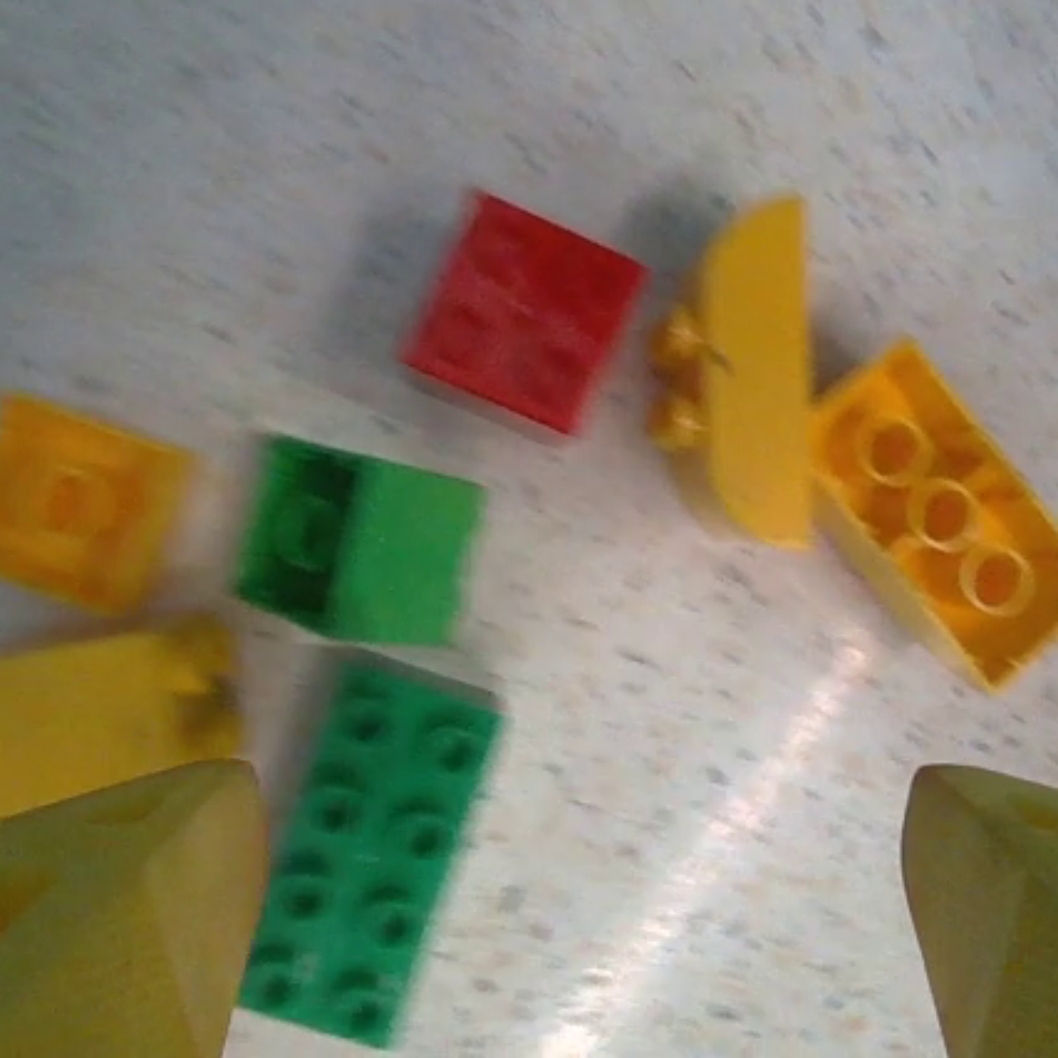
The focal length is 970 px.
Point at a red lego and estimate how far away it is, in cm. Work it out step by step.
Pixel: (531, 303)
Edge pixels: (486, 400), (564, 229)
Span in the image = √((564 - 486)² + (400 - 229)²) = 188 px
True span ≈ 3.1 cm
Depth = focal length × true span / span in the image = 970 × 3.1 / 188 = 16.0 cm
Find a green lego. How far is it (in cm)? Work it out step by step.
Pixel: (365, 848)
Edge pixels: (286, 827), (445, 882)
Span in the image = √((445 - 286)² + (882 - 827)²) = 168 px
True span ≈ 3.0 cm
Depth = focal length × true span / span in the image = 970 × 3.0 / 168 = 17.3 cm
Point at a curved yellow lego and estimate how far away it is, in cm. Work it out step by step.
Pixel: (729, 353)
Edge pixels: (726, 229), (730, 519)
Span in the image = √((730 - 726)² + (519 - 229)²) = 290 px
True span ≈ 5.1 cm
Depth = focal length × true span / span in the image = 970 × 5.1 / 290 = 17.1 cm
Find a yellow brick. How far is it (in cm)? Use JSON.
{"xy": [63, 722], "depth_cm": 15.5}
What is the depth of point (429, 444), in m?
0.193
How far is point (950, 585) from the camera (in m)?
0.186
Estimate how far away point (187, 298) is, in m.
0.189
